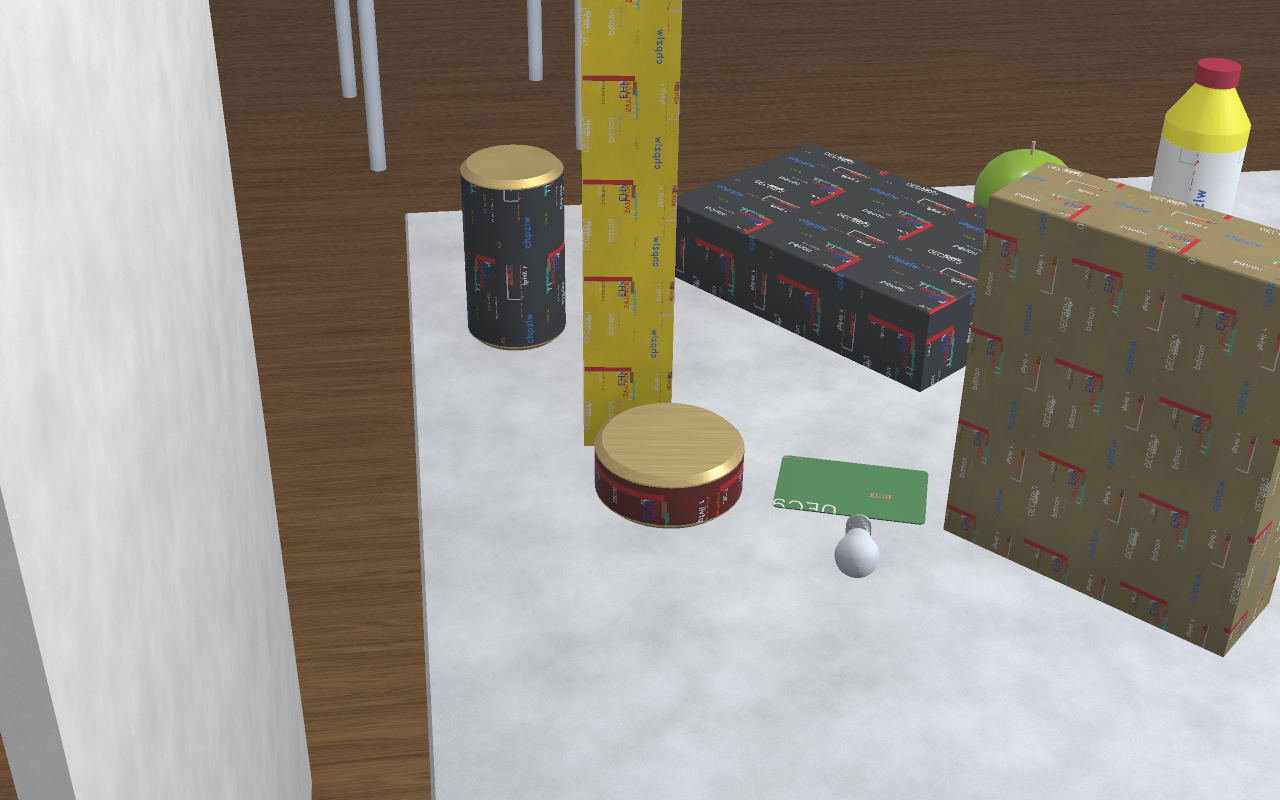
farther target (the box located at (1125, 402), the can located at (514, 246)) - the can
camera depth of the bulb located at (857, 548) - 83 cm
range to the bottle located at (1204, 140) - 113 cm
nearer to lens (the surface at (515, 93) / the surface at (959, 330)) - the surface at (959, 330)
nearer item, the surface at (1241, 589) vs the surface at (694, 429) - the surface at (1241, 589)
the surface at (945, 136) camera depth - 299 cm
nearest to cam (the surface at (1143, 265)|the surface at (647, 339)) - the surface at (1143, 265)
